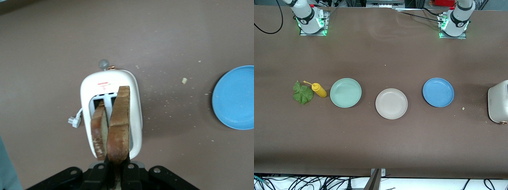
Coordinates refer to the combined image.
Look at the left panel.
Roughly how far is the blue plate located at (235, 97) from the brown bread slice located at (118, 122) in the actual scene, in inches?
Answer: 19.3
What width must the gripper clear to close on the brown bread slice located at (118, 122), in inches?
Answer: 0.7
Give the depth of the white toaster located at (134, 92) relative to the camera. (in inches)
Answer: 13.8
